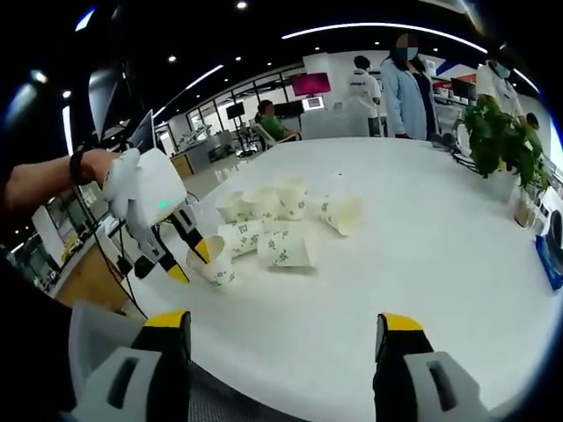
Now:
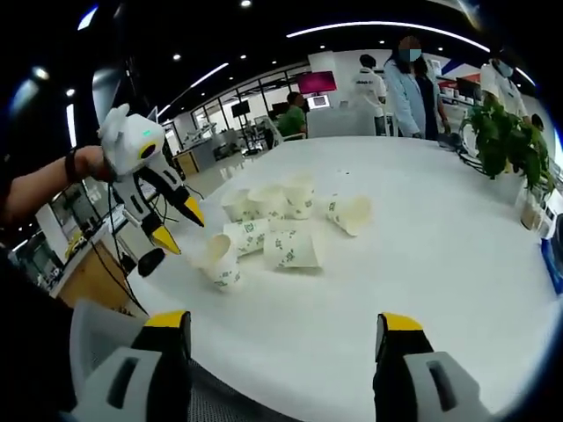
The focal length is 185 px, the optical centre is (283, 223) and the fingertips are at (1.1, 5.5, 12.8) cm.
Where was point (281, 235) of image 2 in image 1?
[274, 235]
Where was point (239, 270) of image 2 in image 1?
[234, 270]
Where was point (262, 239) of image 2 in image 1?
[256, 240]
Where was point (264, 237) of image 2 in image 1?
[257, 238]
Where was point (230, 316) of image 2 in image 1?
[225, 315]
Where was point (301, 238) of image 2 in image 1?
[293, 239]
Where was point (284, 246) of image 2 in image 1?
[277, 246]
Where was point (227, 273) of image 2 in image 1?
[221, 274]
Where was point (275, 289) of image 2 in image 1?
[270, 289]
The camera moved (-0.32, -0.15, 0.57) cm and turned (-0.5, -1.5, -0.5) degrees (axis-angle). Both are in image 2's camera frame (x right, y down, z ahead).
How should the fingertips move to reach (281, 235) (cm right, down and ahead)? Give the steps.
In image 1: (274, 235)
Lens distortion: small
With the camera's turn undone = (274, 235) rotated by (0.5, 1.5, 0.5) degrees = (279, 233)
Parallax in x = 279 − 281 = -2 px, too small to triangulate
Depth ≈ 28.8 cm
Right of the camera = (x − centre x) × depth ÷ focal length = (281 − 283) × 28.8 ÷ 185 = -0.3 cm
Down from the camera = (y − centre y) × depth ÷ focal length = (235 − 223) × 28.8 ÷ 185 = 1.9 cm
Offset = (right, down, depth) − fingertips = (-0.3, 1.9, 28.8) − (1.1, 5.5, 12.8) = (-1.4, -3.6, 16.0) cm
Between the fingers? no
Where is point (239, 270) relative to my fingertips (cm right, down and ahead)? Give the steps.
In image 1: (234, 270)
Lens distortion: small
With the camera's turn undone = (234, 270) rotated by (0.5, 1.5, 0.5) degrees = (239, 268)
Parallax in y = 268 − 270 = -2 px, too small to triangulate
Depth ≈ 28.8 cm
Right of the camera ≈ -7.1 cm
Down from the camera ≈ 7.6 cm
Offset = (right, down, depth) − fingertips = (-7.1, 7.6, 28.8) − (1.1, 5.5, 12.8) = (-8.2, 2.1, 16.0) cm
Between the fingers? no
